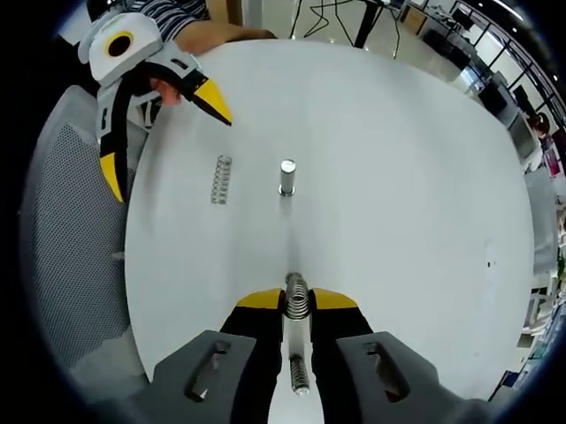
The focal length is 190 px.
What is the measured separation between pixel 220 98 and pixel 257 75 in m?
0.160

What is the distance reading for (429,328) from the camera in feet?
0.516

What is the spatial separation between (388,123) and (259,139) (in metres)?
0.188

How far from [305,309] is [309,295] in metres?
0.011

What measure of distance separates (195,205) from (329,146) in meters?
0.168

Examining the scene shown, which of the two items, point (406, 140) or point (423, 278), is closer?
point (423, 278)

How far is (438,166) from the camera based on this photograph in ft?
0.715

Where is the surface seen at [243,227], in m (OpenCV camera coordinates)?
(-0.047, 0.018, 0.182)

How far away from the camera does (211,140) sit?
207 millimetres

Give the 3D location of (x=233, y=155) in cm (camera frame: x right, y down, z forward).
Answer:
(-6.6, -6.2, 20.2)

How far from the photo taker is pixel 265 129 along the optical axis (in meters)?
0.213

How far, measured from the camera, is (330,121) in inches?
8.71

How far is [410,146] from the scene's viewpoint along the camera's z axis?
22.2 centimetres

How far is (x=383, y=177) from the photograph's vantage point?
20.5cm

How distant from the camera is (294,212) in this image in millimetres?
188

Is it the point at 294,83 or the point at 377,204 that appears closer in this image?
the point at 377,204

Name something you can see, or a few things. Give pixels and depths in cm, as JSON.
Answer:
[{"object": "held spring", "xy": [298, 305], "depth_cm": 10.4}]

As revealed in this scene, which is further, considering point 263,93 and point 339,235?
point 263,93
